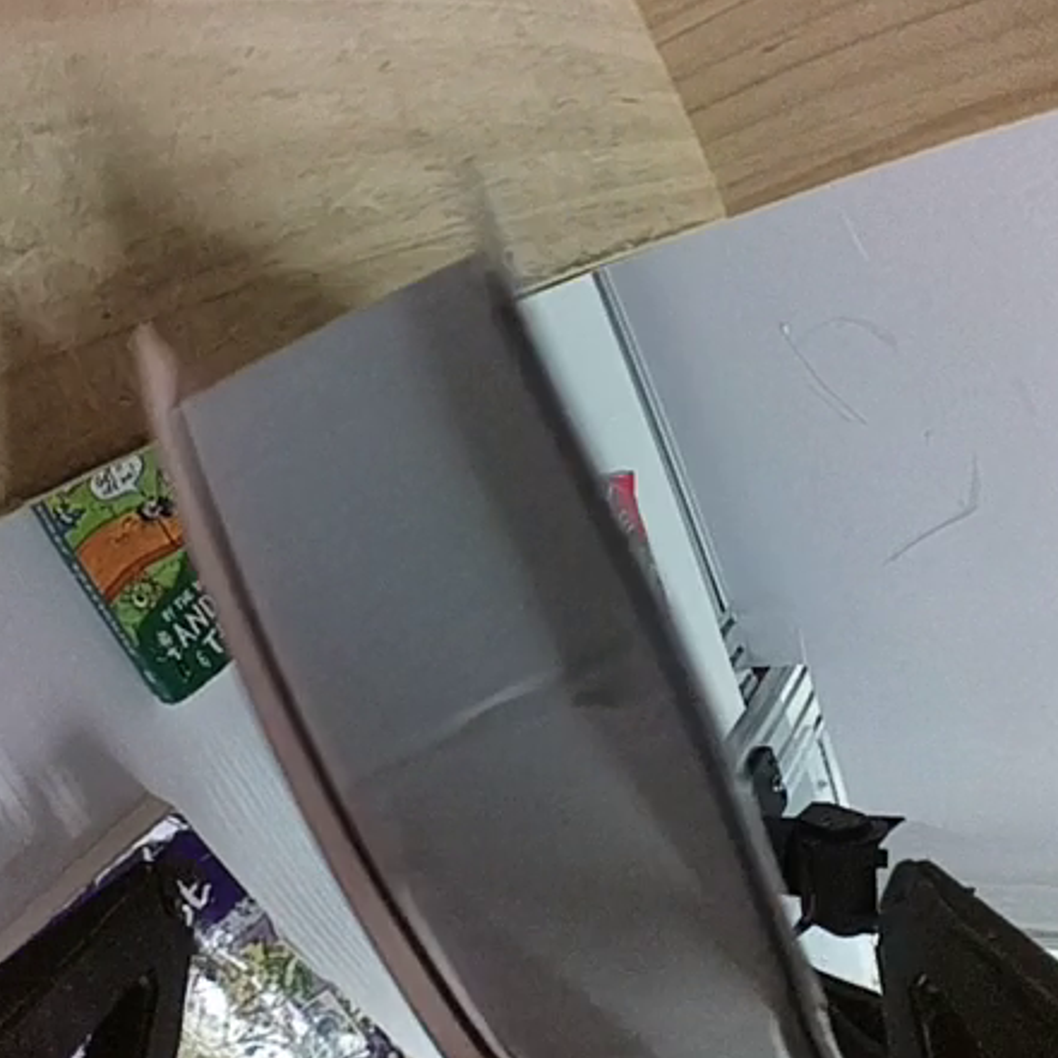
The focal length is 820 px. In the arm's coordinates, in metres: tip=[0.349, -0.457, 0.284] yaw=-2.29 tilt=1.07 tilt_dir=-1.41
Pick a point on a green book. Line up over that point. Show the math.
Green book: at (111, 519)
Going straight down, the gripper lands at: (7, 768)
Error right in the picture ≈ 0.026 m
Error up in the picture ≈ 0.101 m
Picture right, in the arm's axes = (cos(yaw), sin(yaw)) = (cos(-2.29), sin(-2.29)) = (-0.659, -0.752)
Picture up, in the arm's axes = (-sin(yaw), cos(yaw)) = (0.752, -0.659)
Move = error right × picture right + error up × picture up = 0.026 × (-0.659, -0.752) + 0.101 × (0.752, -0.659) = (0.059, -0.086) m
New position = tip + move = (0.349, -0.457) + (0.059, -0.086) = (0.408, -0.543) m
Length of the move = √(0.059² + (-0.086)²) = 0.104 m
Lined up before moving (within 0.02 m)? 0.104 ≥ 0.02, so no
